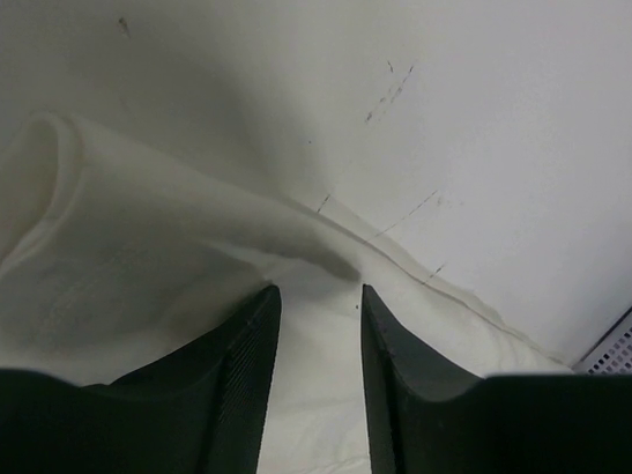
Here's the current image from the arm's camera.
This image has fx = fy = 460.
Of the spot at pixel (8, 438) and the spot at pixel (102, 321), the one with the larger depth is the spot at pixel (102, 321).
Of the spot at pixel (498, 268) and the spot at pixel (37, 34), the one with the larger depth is the spot at pixel (498, 268).
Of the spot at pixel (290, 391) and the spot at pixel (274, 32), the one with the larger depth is the spot at pixel (290, 391).
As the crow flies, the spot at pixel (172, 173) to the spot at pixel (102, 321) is 4.6cm.
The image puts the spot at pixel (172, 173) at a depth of 10.6cm.
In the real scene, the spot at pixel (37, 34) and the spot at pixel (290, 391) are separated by 16.4cm, point to point.
